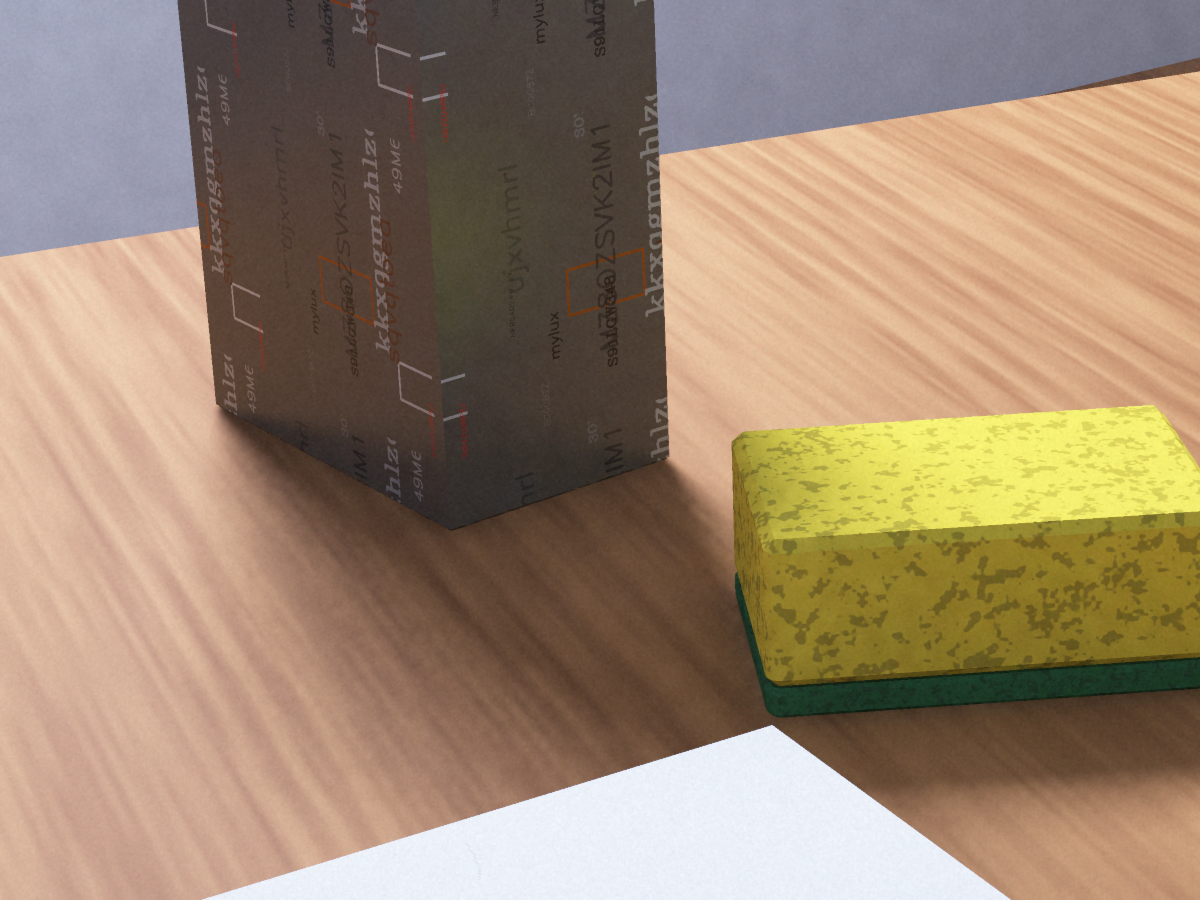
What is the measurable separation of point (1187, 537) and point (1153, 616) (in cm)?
1.6

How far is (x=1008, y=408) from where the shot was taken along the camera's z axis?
2.258 ft

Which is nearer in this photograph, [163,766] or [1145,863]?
[1145,863]

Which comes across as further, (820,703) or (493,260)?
(493,260)

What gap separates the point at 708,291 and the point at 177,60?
9.231 ft

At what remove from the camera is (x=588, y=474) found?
2.149 ft

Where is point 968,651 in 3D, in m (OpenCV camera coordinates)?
(0.067, 0.037, 0.550)

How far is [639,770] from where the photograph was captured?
46.3cm

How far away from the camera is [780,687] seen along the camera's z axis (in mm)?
551

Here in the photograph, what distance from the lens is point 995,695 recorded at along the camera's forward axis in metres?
0.554

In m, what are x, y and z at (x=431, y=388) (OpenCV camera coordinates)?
(-0.035, -0.013, 0.627)

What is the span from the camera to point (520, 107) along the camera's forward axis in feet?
2.019

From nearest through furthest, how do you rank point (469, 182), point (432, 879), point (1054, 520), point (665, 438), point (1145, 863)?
point (432, 879), point (1145, 863), point (1054, 520), point (469, 182), point (665, 438)

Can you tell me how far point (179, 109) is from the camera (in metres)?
3.525

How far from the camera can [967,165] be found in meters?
0.860

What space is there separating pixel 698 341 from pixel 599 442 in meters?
0.089

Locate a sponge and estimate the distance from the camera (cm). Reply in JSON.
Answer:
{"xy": [968, 560], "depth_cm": 54.3}

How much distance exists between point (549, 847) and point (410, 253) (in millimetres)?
205
